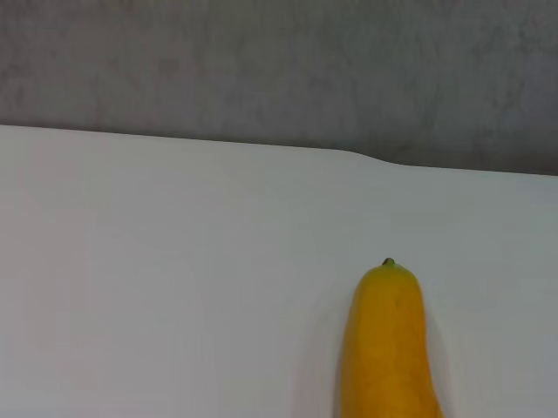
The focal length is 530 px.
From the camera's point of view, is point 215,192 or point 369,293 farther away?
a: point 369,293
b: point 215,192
b
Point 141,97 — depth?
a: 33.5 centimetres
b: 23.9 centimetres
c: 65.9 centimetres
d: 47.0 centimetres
d
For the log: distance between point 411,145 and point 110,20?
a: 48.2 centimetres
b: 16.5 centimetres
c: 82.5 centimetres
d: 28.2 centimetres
d
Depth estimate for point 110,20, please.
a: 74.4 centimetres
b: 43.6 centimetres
b
